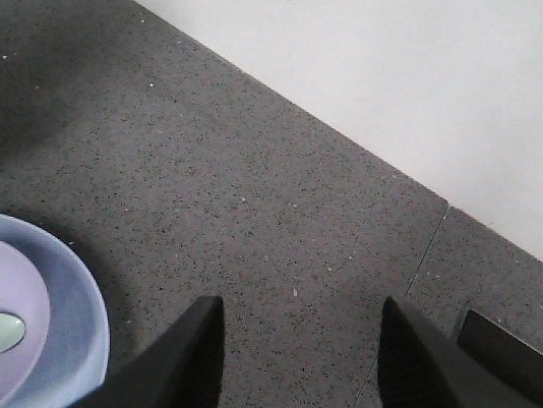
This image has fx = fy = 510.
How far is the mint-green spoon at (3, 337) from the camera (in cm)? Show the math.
True size ≈ 2.7 cm
Edge pixels: (3, 313), (3, 351)
Apparent size = 351 - 313 = 38 px
Distance from the camera = focal length * true size / apparent size = 510 * 2.7 / 38 = 36.2 cm
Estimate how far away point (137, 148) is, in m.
0.495
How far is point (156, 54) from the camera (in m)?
0.564
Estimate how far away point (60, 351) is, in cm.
37.2
